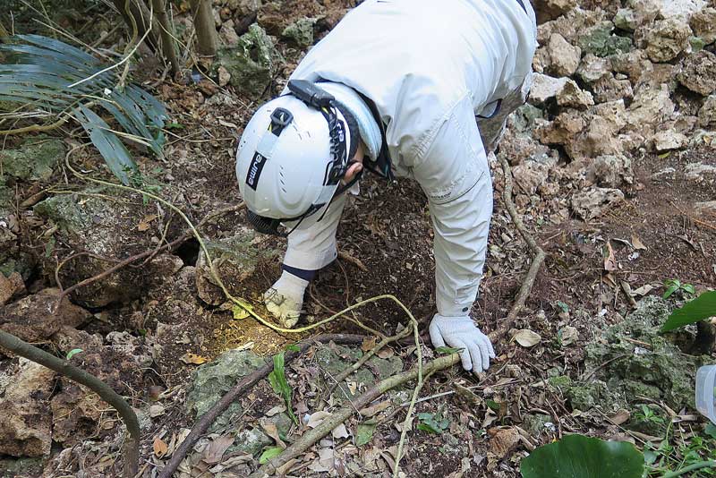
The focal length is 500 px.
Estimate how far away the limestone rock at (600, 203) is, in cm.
292.8
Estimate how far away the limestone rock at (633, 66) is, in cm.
358.0
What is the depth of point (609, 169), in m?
3.021
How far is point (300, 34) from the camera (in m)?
3.574
